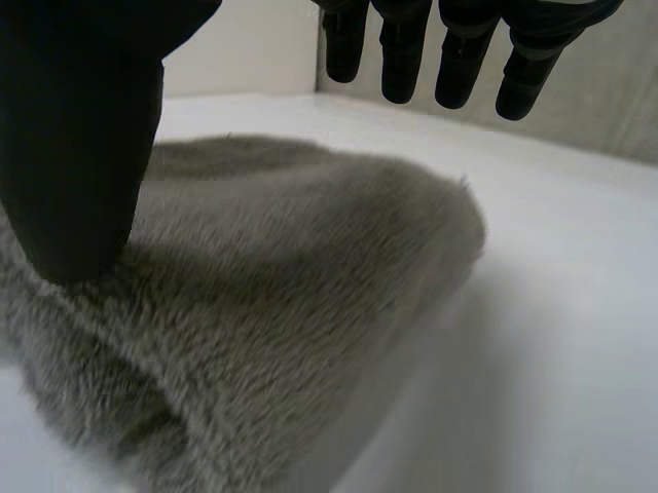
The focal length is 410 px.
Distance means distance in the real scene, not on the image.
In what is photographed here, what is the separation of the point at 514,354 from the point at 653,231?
8.71 inches

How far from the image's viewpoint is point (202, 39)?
2.204 feet

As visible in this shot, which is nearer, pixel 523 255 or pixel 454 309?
pixel 454 309

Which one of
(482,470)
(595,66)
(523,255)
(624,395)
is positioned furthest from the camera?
(595,66)

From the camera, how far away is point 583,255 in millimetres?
264

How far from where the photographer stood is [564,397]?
0.158 metres

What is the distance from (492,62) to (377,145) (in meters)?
0.261

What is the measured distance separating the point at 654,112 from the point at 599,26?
128 millimetres

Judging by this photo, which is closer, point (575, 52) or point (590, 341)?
point (590, 341)

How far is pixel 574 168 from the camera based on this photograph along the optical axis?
0.464 m

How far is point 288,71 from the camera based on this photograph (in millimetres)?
807

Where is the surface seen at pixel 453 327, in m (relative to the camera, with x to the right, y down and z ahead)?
(0.061, 0.040, 0.192)

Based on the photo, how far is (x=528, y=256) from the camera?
256mm

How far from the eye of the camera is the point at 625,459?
0.136 m

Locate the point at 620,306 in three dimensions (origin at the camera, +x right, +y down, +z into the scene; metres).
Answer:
(0.158, 0.034, 0.214)

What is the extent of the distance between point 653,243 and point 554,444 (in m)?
0.226

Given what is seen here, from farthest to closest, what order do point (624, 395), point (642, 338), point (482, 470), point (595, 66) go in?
point (595, 66), point (642, 338), point (624, 395), point (482, 470)

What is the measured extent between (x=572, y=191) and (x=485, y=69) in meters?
0.322

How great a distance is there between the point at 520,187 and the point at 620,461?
29.1 centimetres

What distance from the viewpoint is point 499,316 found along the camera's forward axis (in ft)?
0.657

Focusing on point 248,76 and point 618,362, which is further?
point 248,76

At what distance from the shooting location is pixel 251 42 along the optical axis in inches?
28.80

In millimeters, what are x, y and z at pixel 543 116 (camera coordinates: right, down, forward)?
(316, -184, 583)
